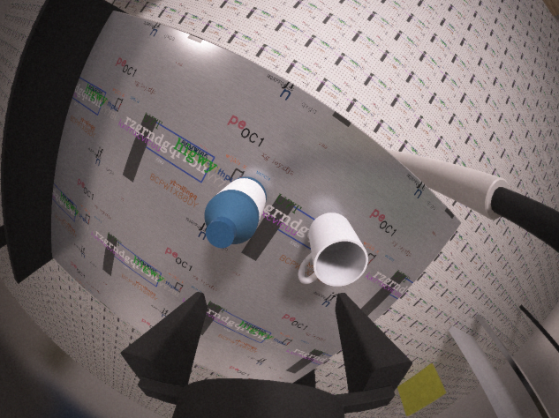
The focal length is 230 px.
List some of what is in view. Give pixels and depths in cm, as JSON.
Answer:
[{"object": "bottle", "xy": [235, 212], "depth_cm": 24.1}, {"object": "mug", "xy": [337, 256], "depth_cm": 35.9}]

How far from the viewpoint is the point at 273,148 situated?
334 mm

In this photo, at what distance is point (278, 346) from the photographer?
471 millimetres

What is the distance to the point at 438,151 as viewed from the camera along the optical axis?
958 mm

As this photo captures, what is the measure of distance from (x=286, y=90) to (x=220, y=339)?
53.8 centimetres

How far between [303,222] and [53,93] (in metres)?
0.562

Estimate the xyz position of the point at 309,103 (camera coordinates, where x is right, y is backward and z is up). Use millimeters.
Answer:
(44, -310, 155)

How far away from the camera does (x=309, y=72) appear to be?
89.2 centimetres

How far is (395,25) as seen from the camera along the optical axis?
0.768m

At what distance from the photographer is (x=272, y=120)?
32.1cm

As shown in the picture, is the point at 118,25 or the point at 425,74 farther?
the point at 425,74

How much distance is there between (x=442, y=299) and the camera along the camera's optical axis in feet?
4.112

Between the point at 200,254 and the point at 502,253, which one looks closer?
the point at 200,254

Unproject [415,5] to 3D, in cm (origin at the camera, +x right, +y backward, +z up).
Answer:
(72.0, -70.6, 107.8)

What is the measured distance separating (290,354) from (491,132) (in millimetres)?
1528

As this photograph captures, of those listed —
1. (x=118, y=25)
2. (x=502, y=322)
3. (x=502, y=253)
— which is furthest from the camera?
(x=502, y=322)

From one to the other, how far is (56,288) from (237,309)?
2636 millimetres

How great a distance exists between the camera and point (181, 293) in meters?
0.434
